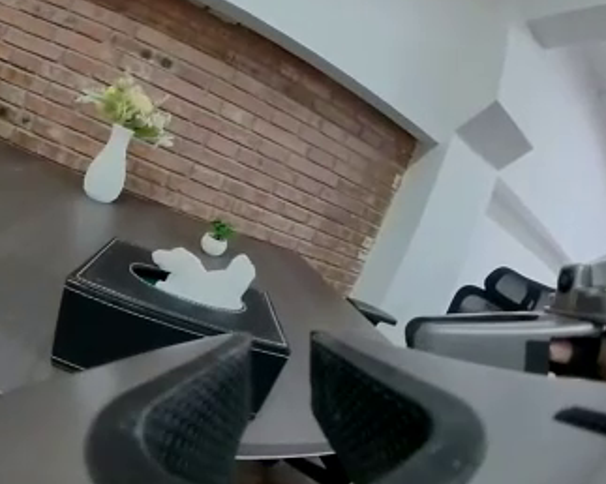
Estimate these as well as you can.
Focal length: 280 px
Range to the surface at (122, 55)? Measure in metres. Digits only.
0.661
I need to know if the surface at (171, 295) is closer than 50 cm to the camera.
yes
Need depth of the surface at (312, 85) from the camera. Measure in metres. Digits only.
0.947
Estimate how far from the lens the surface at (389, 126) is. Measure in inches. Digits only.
44.9
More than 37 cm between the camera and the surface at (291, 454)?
no
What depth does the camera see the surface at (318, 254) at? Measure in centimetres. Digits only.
118.5
